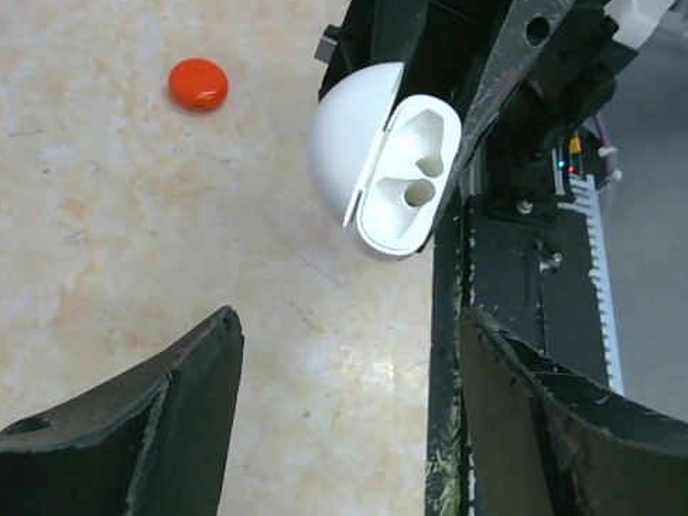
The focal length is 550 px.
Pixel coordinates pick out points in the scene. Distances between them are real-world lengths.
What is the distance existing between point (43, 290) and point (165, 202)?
0.344 feet

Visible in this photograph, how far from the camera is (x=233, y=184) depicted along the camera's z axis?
0.440 metres

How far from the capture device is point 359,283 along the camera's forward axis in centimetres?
42.5

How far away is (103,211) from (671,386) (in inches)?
18.26

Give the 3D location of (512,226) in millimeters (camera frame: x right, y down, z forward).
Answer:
(147, -27, 480)

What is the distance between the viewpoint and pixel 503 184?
0.489 m

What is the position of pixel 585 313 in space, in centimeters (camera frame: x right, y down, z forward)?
(20.0, 4.6, 45.4)

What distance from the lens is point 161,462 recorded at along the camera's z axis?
3.44 inches

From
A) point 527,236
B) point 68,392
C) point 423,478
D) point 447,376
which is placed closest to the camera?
point 68,392

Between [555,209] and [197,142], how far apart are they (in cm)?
31.7

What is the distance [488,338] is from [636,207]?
48.4 cm

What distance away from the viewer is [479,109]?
0.569 ft

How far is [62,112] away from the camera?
1.425 feet

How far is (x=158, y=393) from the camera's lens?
9.0 cm

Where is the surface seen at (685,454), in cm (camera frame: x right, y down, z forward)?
(2.9, 1.7, 4.7)

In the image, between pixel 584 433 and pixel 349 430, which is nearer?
pixel 584 433

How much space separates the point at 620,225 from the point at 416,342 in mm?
246

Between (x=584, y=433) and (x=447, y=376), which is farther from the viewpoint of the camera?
(x=447, y=376)

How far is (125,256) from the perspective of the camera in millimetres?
392

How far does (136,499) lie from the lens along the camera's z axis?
0.078 metres

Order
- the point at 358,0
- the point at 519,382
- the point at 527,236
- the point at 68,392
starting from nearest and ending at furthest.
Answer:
the point at 519,382
the point at 358,0
the point at 68,392
the point at 527,236

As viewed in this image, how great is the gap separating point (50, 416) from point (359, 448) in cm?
31.0

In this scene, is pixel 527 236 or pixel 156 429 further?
pixel 527 236
